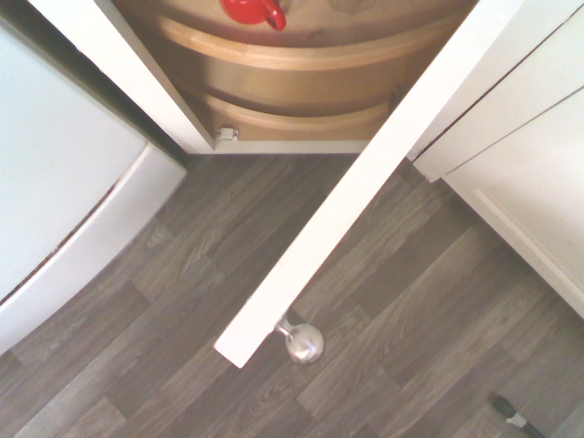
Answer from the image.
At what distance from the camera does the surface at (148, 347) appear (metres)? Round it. 1.10 metres.
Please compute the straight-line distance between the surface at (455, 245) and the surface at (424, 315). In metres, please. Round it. 0.15 metres.
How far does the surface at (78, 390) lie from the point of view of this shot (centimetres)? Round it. 110 centimetres.
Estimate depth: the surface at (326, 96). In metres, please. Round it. 0.96 metres.
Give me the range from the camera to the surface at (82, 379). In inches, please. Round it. 43 inches.
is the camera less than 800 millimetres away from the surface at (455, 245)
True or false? False.
